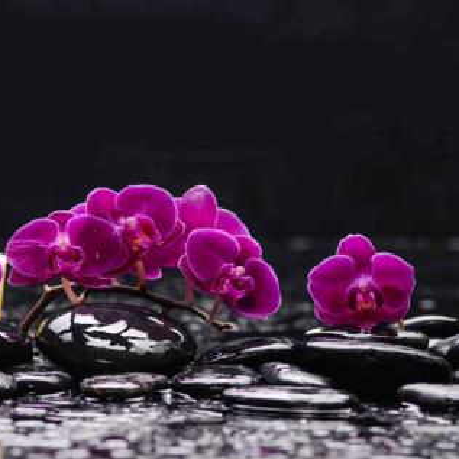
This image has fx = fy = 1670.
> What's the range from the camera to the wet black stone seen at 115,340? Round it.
98 cm
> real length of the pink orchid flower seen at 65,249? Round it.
7 cm
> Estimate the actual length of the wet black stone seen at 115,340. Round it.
9 cm
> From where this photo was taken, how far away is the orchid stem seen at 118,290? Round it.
103 cm
